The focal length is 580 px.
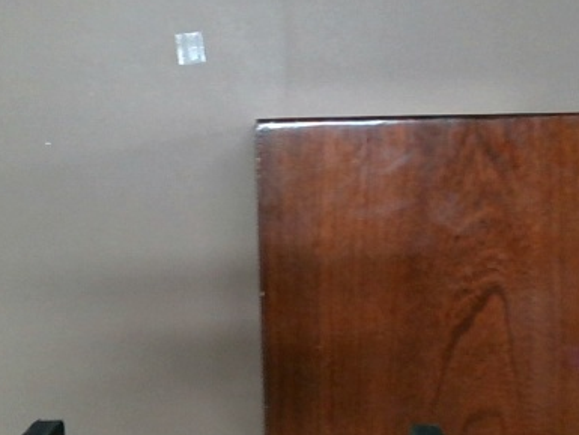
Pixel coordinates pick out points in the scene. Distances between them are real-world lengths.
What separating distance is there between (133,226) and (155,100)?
0.126 meters

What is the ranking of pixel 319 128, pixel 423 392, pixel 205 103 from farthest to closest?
pixel 205 103 > pixel 423 392 > pixel 319 128

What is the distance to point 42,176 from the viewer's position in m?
0.563

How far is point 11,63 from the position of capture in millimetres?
547

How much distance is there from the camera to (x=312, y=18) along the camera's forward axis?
56.3 centimetres

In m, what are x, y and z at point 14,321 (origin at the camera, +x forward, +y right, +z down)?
(0.580, -0.278, 0.105)

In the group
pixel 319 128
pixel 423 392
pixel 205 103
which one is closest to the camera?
pixel 319 128

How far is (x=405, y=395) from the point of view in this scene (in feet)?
1.306

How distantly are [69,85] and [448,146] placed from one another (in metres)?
0.369

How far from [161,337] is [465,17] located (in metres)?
0.441

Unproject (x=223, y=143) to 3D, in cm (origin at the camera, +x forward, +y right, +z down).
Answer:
(57.2, -6.5, -7.2)

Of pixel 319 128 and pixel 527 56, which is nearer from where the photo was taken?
pixel 319 128

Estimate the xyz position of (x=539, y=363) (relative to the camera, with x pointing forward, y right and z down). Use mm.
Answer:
(403, 172, 100)

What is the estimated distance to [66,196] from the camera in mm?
568

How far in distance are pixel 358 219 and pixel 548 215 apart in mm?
127

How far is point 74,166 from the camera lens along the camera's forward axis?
56.4 cm

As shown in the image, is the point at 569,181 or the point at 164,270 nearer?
the point at 569,181

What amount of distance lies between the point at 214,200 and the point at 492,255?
28.6 centimetres

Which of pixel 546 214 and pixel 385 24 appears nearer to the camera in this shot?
pixel 546 214

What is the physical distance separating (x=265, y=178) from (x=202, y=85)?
230 mm

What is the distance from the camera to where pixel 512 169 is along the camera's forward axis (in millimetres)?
382

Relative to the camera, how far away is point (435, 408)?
401 millimetres

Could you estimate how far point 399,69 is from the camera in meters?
0.576
